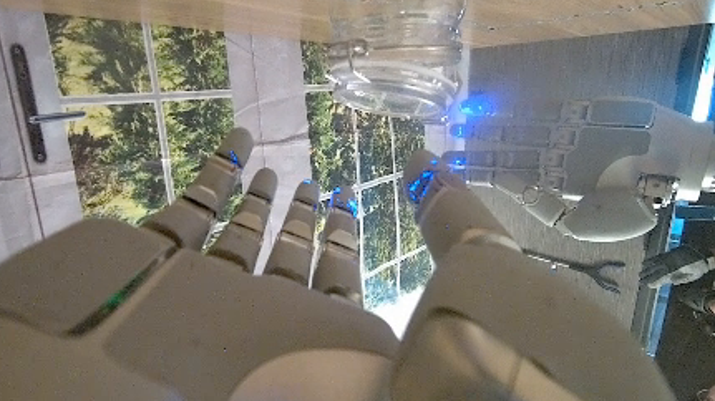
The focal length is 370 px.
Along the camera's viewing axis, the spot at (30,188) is 40.7 cm out.
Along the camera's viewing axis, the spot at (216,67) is 55.1 cm out.
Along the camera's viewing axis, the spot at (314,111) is 70.6 cm out.
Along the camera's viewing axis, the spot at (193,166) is 54.9 cm out.
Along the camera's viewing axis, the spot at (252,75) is 59.8 cm out.
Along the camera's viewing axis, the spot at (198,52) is 52.7 cm out.
